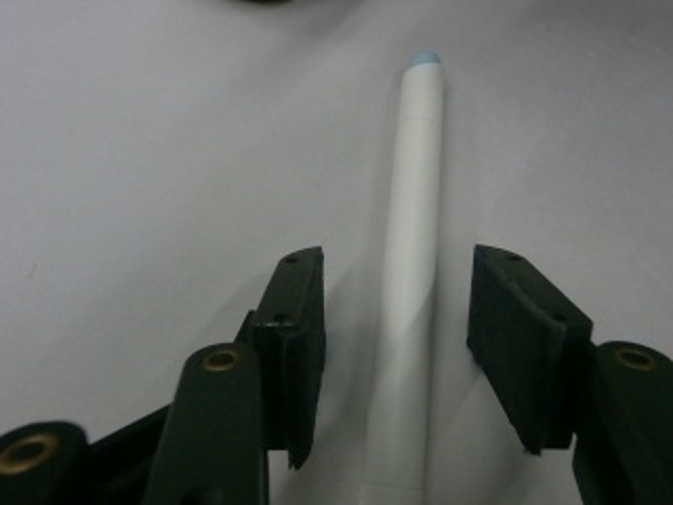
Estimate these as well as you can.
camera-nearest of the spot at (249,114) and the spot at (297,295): the spot at (297,295)
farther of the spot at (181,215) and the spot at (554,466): the spot at (181,215)
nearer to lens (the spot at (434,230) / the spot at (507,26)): the spot at (434,230)
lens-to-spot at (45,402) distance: 113 mm
